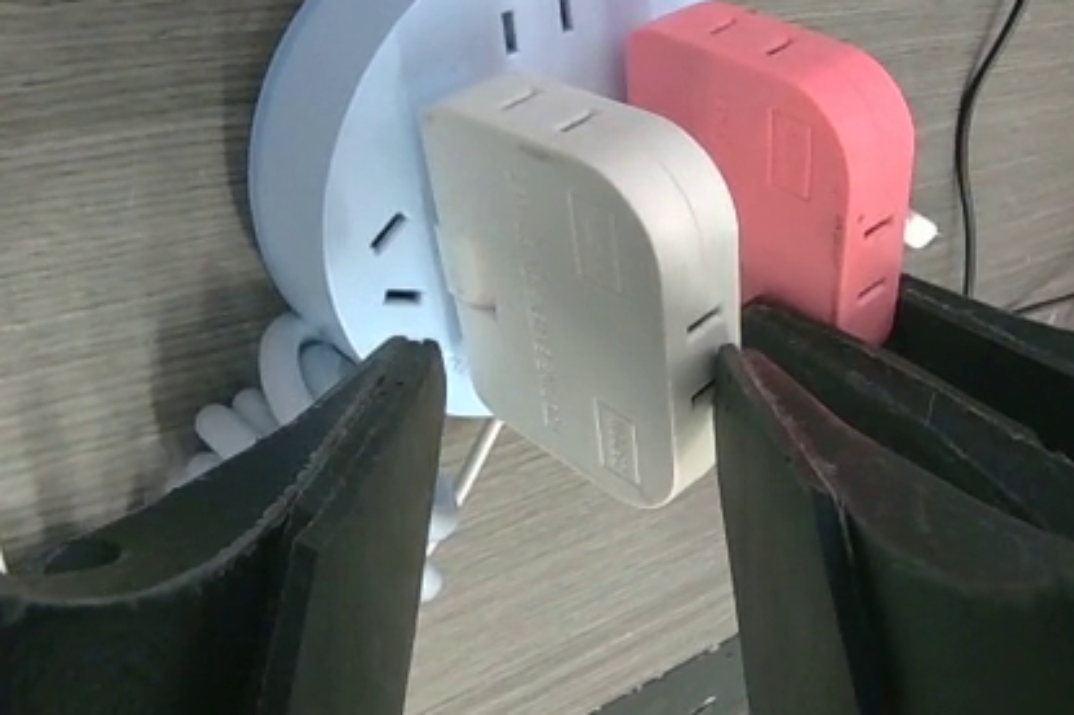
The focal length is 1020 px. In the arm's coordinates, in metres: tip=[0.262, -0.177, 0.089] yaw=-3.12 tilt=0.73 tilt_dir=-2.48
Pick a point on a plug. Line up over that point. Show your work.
Plug: at (582, 215)
Going straight down, the gripper lands at: (515, 316)
Error right in the picture ≈ 0.002 m
Error up in the picture ≈ 0.022 m
Picture right, in the arm's axes = (cos(yaw), sin(yaw)) = (cos(-3.12), sin(-3.12)) = (-1.000, -0.022)
Picture up, in the arm's axes = (-sin(yaw), cos(yaw)) = (0.022, -1.000)
Move = error right * picture right + error up * picture up = 0.002 * (-1.000, -0.022) + 0.022 * (0.022, -1.000) = (-0.002, -0.022) m
New position = tip + move = (0.262, -0.177) + (-0.002, -0.022) = (0.260, -0.199) m
Length of the move = sqrt((-0.002)^2 + (-0.022)^2) = 0.022 m
Lined up before the move (within 0.02 m)? 0.022 >= 0.02, so no
